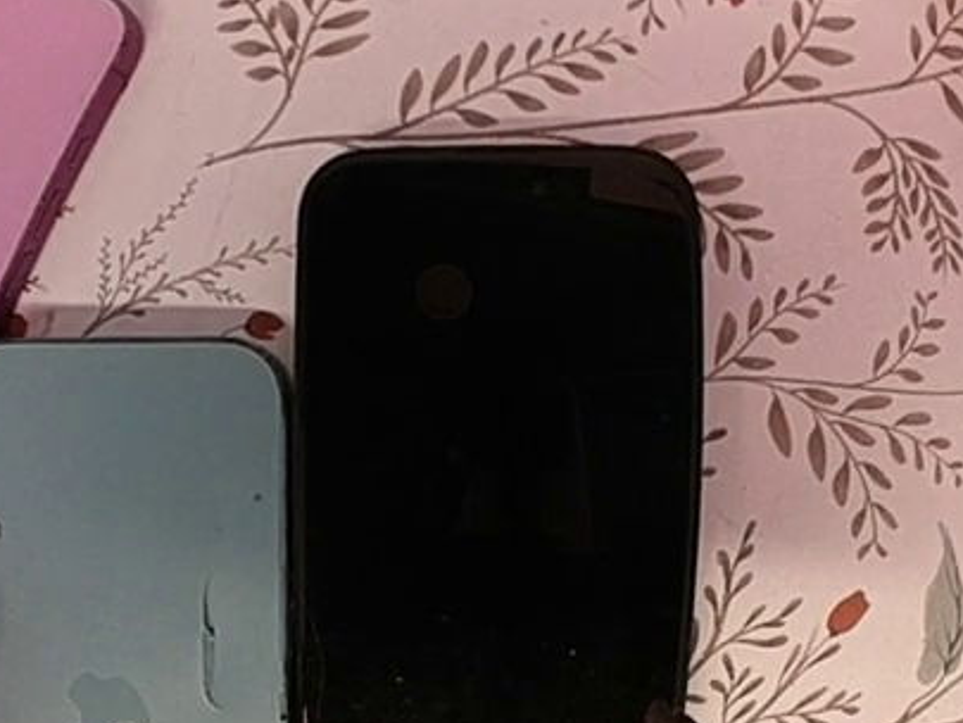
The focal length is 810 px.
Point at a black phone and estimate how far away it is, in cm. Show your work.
Position in the image: (498, 303)
Endpoints: (300, 529), (695, 529)
Size in the image = 695 - 300 = 395 px
Actual size ≈ 6.9 cm
Distance from the camera = focal length × actual size / size in the image = 810 × 6.9 / 395 = 14.1 cm
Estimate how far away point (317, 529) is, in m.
0.14
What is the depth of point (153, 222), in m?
0.16
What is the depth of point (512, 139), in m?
0.15
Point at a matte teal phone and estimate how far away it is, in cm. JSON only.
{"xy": [124, 588], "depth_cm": 14.2}
